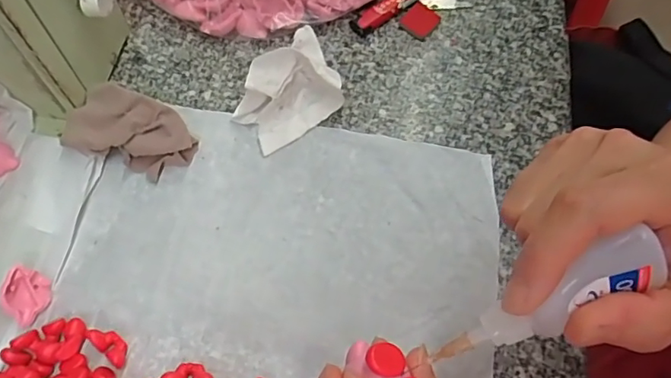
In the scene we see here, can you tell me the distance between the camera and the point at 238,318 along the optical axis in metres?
0.339

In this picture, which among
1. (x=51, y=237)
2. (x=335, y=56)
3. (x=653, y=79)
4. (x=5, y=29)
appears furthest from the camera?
(x=653, y=79)

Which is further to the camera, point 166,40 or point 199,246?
point 166,40

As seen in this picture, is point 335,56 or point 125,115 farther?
point 335,56

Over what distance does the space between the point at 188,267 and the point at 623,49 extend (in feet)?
2.103

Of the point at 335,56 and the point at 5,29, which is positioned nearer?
the point at 5,29

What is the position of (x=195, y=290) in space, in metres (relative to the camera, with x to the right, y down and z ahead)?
(-0.095, 0.069, 0.346)

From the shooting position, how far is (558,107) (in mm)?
426

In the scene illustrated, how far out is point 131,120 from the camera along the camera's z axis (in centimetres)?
37.6

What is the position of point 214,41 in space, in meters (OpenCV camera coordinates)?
(-0.108, -0.131, 0.455)

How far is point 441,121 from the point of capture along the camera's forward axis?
16.50 inches

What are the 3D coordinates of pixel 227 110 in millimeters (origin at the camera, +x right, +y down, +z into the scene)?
(-90, -66, 424)

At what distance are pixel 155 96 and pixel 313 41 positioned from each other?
0.473 feet

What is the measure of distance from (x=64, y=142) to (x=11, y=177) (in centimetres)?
4.6

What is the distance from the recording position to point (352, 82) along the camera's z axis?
439 millimetres

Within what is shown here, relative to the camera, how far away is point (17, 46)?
1.076ft

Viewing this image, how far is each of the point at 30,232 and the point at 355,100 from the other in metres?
0.263

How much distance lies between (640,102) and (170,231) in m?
0.596

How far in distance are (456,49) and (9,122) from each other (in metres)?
0.370

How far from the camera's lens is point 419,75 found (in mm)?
442

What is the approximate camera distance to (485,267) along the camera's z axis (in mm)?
356

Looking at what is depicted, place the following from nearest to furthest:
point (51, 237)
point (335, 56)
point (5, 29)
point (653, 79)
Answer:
point (5, 29) → point (51, 237) → point (335, 56) → point (653, 79)

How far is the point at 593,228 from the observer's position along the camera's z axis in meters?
0.171
